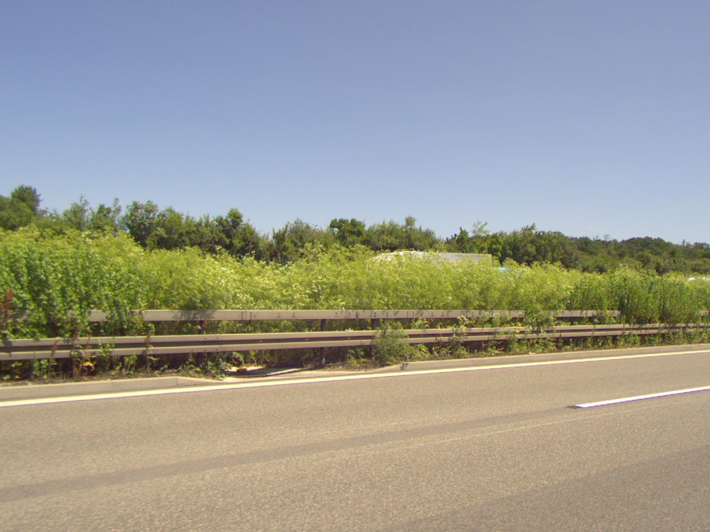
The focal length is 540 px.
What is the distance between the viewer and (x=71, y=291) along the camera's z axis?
8.56m

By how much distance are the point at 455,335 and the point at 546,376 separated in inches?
108

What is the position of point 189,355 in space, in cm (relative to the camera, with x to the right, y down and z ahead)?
(-328, 169, 1043)

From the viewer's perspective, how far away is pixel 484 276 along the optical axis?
45.9ft

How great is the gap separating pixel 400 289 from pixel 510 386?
4158 mm

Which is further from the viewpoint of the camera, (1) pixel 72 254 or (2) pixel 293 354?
(2) pixel 293 354

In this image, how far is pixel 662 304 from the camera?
18.2m

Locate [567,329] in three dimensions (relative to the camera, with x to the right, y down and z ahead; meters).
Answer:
(6.04, 1.75, 15.43)

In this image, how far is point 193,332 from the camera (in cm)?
940

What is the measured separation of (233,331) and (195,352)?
2.63 ft

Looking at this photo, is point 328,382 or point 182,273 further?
point 182,273

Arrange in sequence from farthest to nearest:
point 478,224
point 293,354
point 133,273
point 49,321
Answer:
point 478,224
point 293,354
point 133,273
point 49,321

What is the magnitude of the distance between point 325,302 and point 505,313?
15.4 ft

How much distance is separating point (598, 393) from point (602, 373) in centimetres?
260

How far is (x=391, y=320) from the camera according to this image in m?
12.4

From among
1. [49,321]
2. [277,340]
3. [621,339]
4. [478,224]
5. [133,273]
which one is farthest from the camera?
[478,224]

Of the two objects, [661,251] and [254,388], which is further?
[661,251]

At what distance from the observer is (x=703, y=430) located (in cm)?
629

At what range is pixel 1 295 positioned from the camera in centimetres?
784

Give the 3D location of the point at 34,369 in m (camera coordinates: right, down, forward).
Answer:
(-5.41, 1.69, 8.83)

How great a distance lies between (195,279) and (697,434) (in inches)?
302

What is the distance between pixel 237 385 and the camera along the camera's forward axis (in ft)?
28.1

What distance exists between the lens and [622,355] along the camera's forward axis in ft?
47.1
